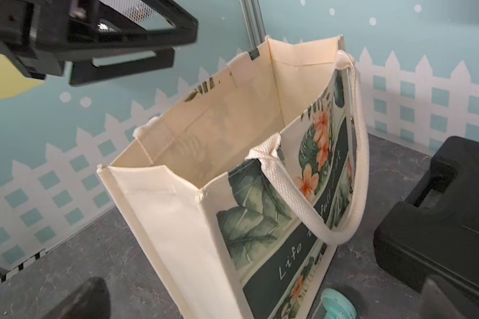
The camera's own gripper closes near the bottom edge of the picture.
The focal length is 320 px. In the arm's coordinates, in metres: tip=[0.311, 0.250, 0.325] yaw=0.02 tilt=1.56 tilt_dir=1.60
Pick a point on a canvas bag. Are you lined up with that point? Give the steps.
Canvas bag: at (237, 191)
Spot straight below the gripper: below the image
Error right in the image: about -0.045 m
Error up in the image: about 0.150 m
Image right, in the arm's axes = (cos(yaw), sin(yaw)) = (cos(0.02), sin(0.02)) = (1.000, 0.020)
Image up, in the arm's axes = (-sin(yaw), cos(yaw)) = (-0.020, 1.000)
Move = error right * image right + error up * image up = -0.045 * (1.000, 0.020) + 0.150 * (-0.020, 1.000) = (-0.048, 0.149) m
Target = tip + move = (0.311, 0.250) + (-0.048, 0.149) = (0.263, 0.399) m
Distance to move = sqrt((-0.048)^2 + 0.149^2) = 0.157 m
Lined up (within 0.02 m)? 0.157 >= 0.02, so no
